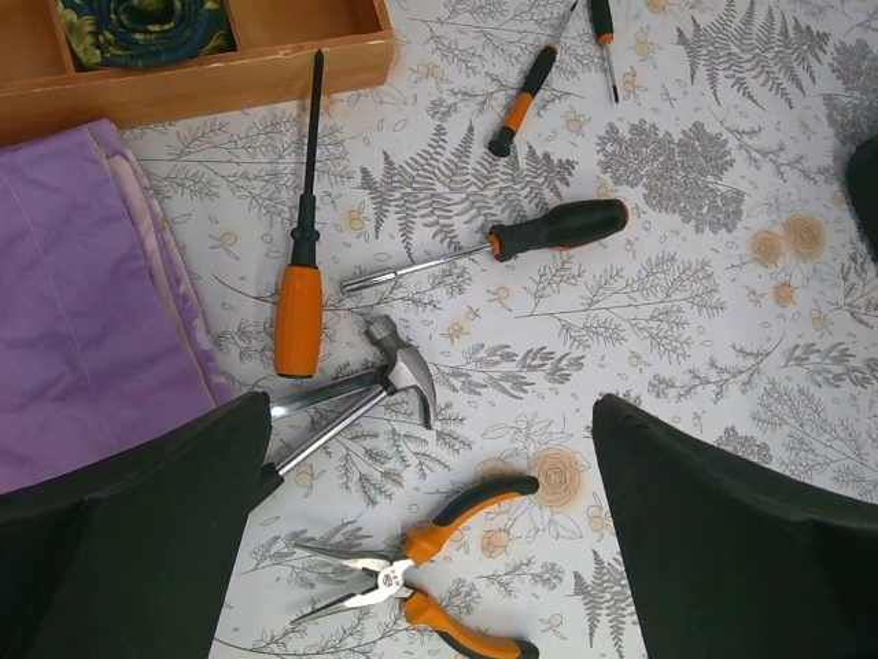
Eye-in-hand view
Input: Someone directly behind the camera, looking where it looks, wants to face the wooden tray at pixel <50, 96>. Should they turn left or right? Answer in JSON.
Output: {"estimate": "left"}
Input: One statement says the orange-handled screwdriver at pixel <297, 330> is right of the image centre; another says it is left. Which should be accepted, the second or the first? Answer in JSON.
Output: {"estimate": "the second"}
Input: To swap the places of the orange-handled screwdriver at pixel <297, 330> and the black-handled screwdriver at pixel <571, 225>, which way in the image must the orange-handled screwdriver at pixel <297, 330> move, left or right? Answer in JSON.
Output: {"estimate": "right"}
Input: Which way should the gripper move sideways to back away from the black-handled screwdriver at pixel <571, 225>, right or left, from the camera's view? Answer in JSON.
Output: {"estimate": "left"}
